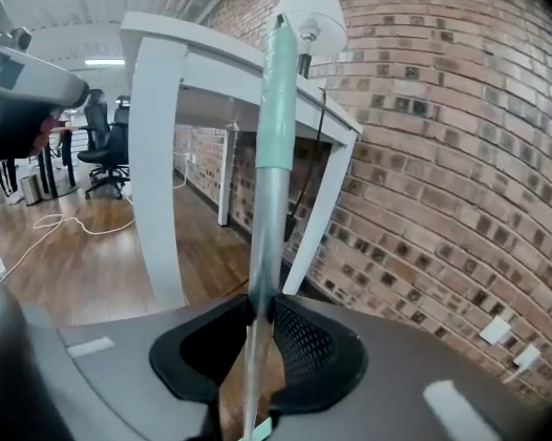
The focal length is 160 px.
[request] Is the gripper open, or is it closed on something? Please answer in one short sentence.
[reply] The gripper is closed on a pole.
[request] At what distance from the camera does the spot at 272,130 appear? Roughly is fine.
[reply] 85 mm
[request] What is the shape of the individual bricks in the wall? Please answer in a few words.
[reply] Rectangular
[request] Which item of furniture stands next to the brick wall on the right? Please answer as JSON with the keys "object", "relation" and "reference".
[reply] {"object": "white table", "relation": "next to", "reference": "brick wall"}
